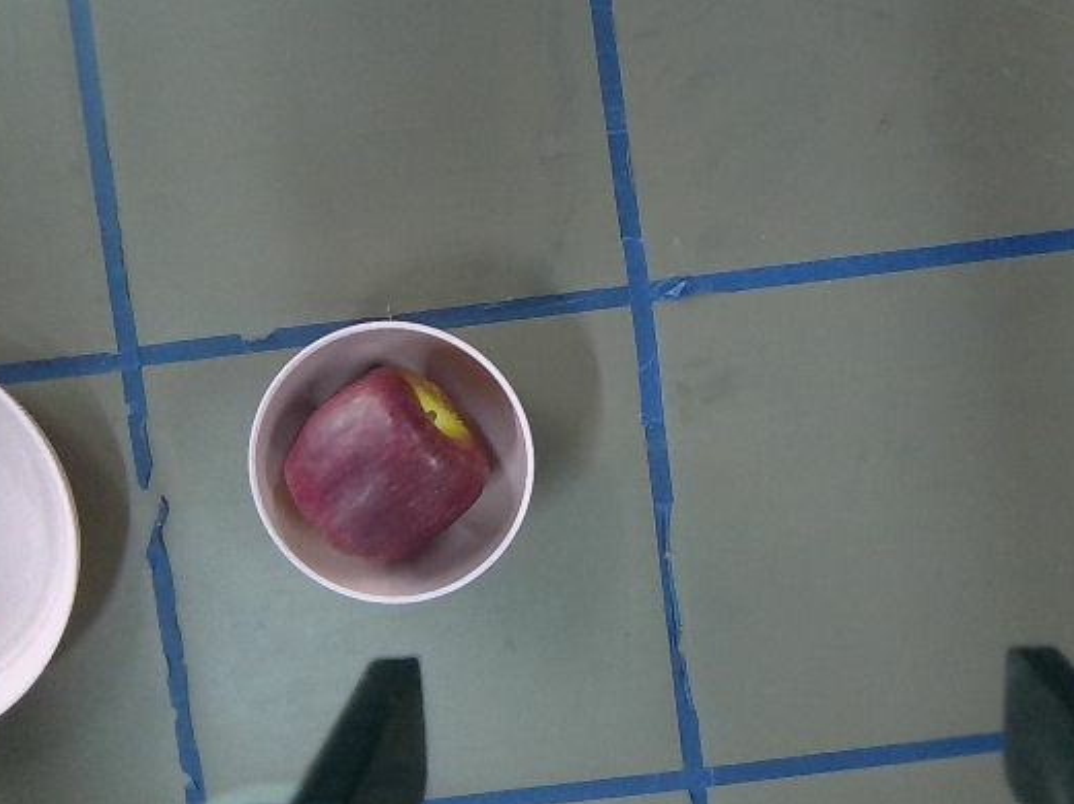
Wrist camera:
Operator: How far from the camera would you say the bowl seen at 514,431 is?
Robot: Roughly 43.4 cm.
Operator: How wide is the apple seen at 388,466, so I know how far to open the claw?
Robot: Roughly 7.7 cm.
Operator: Depth reading at the apple seen at 388,466?
Robot: Roughly 39.0 cm.
